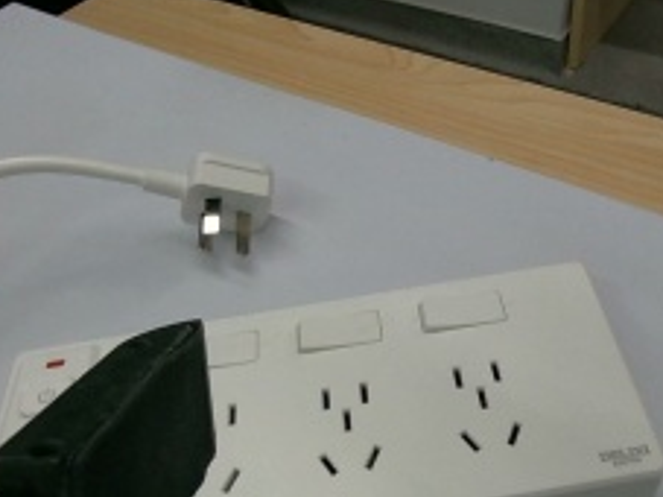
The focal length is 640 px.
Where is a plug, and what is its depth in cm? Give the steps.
Location: (229, 194)
Opposite edges: (186, 196), (266, 212)
Size in the image = √((266 - 186)² + (212 - 196)²) = 82 px
True size ≈ 3.4 cm
Distance = focal length · true size / size in the image = 640 · 3.4 / 82 = 26.5 cm
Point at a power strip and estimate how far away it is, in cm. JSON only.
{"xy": [430, 419], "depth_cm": 20.1}
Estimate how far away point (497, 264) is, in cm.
27.2
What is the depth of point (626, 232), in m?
0.277
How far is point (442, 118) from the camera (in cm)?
37.6
